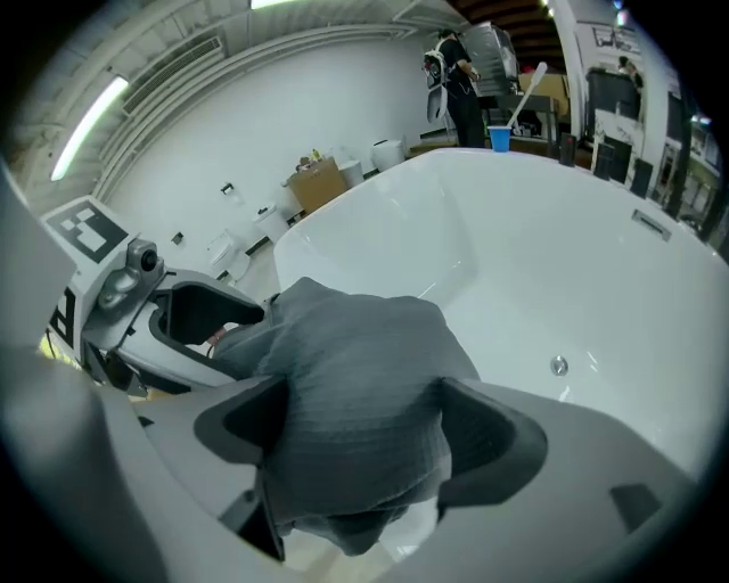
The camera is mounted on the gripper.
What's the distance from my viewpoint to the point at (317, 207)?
196 cm, roughly.
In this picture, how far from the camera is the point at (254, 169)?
Roughly 190 cm.
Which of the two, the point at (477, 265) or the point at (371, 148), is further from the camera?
The point at (371, 148) is further.
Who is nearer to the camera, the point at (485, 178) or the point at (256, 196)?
The point at (485, 178) is closer.
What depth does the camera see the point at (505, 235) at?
Estimated at 44 cm.
